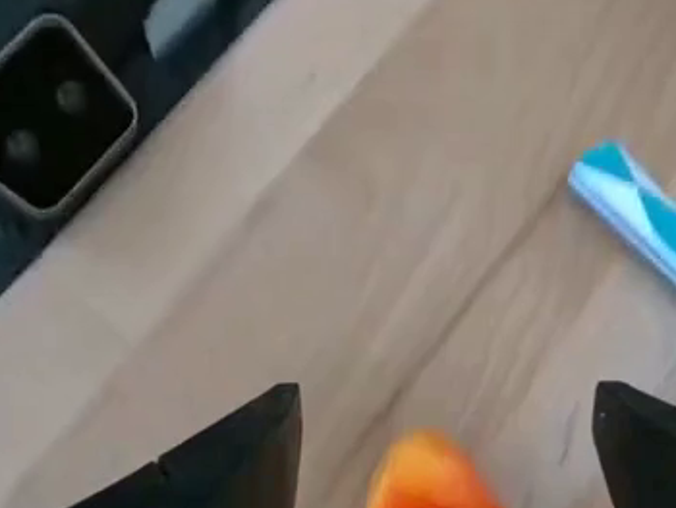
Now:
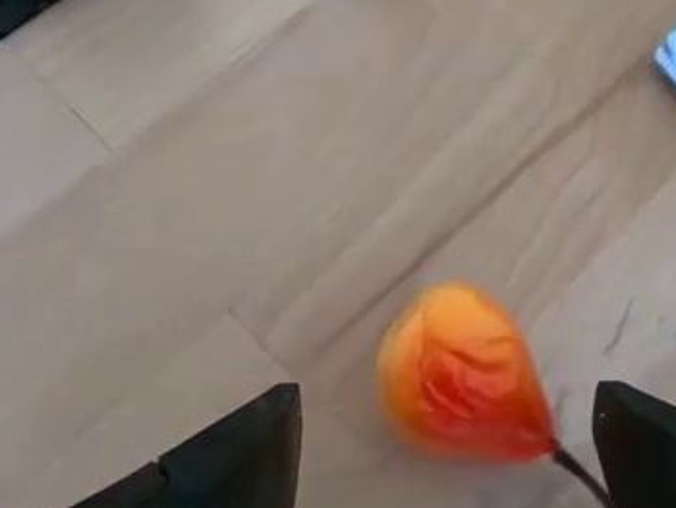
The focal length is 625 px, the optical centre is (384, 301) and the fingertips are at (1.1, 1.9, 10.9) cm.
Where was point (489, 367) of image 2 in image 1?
[454, 503]
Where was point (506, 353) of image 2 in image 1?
[465, 490]
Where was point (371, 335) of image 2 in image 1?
[359, 482]
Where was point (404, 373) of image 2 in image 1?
out of view
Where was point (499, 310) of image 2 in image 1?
[455, 451]
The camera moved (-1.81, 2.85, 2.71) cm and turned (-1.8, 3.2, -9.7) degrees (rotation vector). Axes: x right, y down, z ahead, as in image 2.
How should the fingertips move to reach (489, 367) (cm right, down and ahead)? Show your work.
In image 1: (454, 503)
Lens distortion: small
With the camera's turn undone = (454, 503) rotated by (1.8, -3.2, 9.7) degrees = (386, 487)
Shift in y = 487 - 367 = 120 px
Pixels from centre = 487 - 301 = 186 px
Depth = (focal length × move down - pixels from centre × move ahead) / shift = (625 × 2.85 - 186 × 2.71) / 120 = (1781.25 - 504.06) / 120 = 1277.19 / 120 = 10.6 cm
Right of the camera = (x - centre x) × depth / focal length = (489 - 384) × 10.6 / 625 = 1.8 cm
Down from the camera = (y - centre y) × depth / focal length = (367 - 301) × 10.6 / 625 = 1.1 cm
From the fingertips = (right, down, depth) - fingertips = (1.8, 1.1, 10.6) - (1.1, 1.9, 10.9) = (0.7, -0.8, -0.3) cm
Between the fingers? yes
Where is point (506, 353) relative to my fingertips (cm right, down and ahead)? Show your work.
In image 1: (465, 490)
Lens distortion: small
With the camera's turn undone = (465, 490) rotated by (1.8, -3.2, 9.7) degrees = (398, 476)
Shift in y = 476 - 353 = 123 px
Pixels from centre = 476 - 301 = 175 px
Depth = (focal length × move down - pixels from centre × move ahead) / shift = (625 × 2.85 - 175 × 2.71) / 123 = (1781.25 - 474.25) / 123 = 1307 / 123 = 10.6 cm
Right of the camera = (x - centre x) × depth / focal length = (506 - 384) × 10.6 / 625 = 2.1 cm
Down from the camera = (y - centre y) × depth / focal length = (353 - 301) × 10.6 / 625 = 0.9 cm
From the fingertips = (right, down, depth) - fingertips = (2.1, 0.9, 10.6) - (1.1, 1.9, 10.9) = (1.0, -1.0, -0.3) cm
Between the fingers? yes
